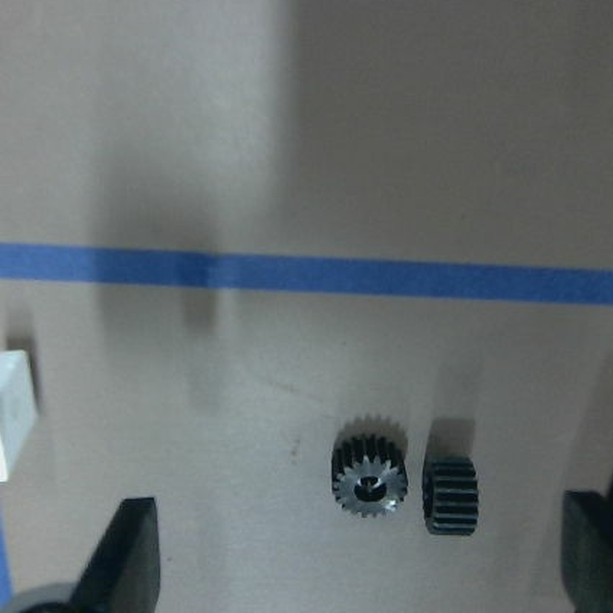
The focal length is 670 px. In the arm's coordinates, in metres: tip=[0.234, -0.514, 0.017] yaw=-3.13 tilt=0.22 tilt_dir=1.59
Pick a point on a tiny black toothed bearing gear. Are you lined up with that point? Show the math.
Tiny black toothed bearing gear: at (449, 476)
Going straight down, the gripper lands at: (347, 434)
Offset right in the picture ≈ 0.028 m
Offset up in the picture ≈ -0.009 m
Picture right, in the arm's axes = (cos(yaw), sin(yaw)) = (cos(-3.13), sin(-3.13)) = (-1.000, -0.012)
Picture up, in the arm's axes = (-sin(yaw), cos(yaw)) = (0.012, -1.000)
Move = offset right · picture right + offset up · picture up = 0.028 · (-1.000, -0.012) + (-0.009) · (0.012, -1.000) = (-0.028, 0.009) m
Goal = tip + move = (0.234, -0.514) + (-0.028, 0.009) = (0.206, -0.505) m
Length of the move = √((-0.028)² + 0.009²) = 0.029 m
Lined up (within 0.02 m)? 0.029 ≥ 0.02, so no
